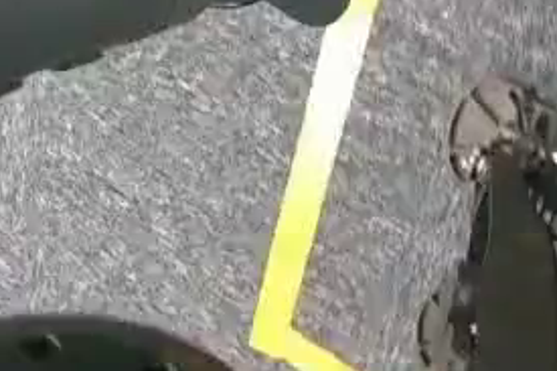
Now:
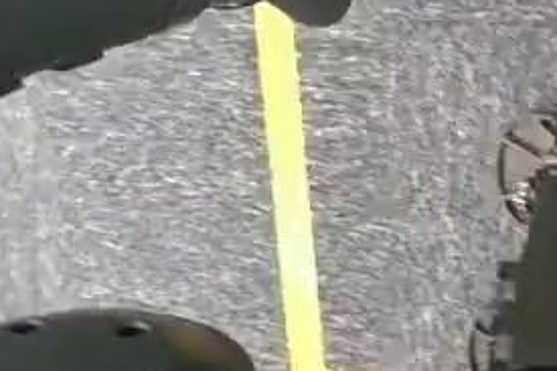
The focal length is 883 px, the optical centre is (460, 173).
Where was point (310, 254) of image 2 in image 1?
[314, 225]
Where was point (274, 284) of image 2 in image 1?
[265, 235]
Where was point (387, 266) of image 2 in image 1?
[390, 271]
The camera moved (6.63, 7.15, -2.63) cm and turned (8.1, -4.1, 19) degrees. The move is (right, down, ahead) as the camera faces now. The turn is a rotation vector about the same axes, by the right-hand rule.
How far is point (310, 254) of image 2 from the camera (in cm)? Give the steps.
Match in image 1: (314, 225)
Lens distortion: small
With the camera's turn undone = (314, 225) rotated by (-8.1, 4.1, -19) degrees = (421, 384)
Parallax in y = 384 − 254 = 130 px
Pixels from centre = 384 − 173 = 211 px
Depth = (focal length × move down − pixels from centre × move ahead) / parallax = (883 × 7.15 − 211 × (-2.63)) / 130 = (6313.45 − (-554.93)) / 130 = 6868.38 / 130 = 52.8 cm
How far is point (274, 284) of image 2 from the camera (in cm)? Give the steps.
Match in image 1: (265, 235)
Lens distortion: small
With the camera's turn undone = (265, 235) rotated by (-8.1, 4.1, -19) degrees = (377, 410)
Parallax in y = 410 − 284 = 126 px
Pixels from centre = 410 − 173 = 237 px
Depth = (focal length × move down − pixels from centre × move ahead) / parallax = (883 × 7.15 − 237 × (-2.63)) / 126 = (6313.45 − (-623.31)) / 126 = 6936.76 / 126 = 55.1 cm
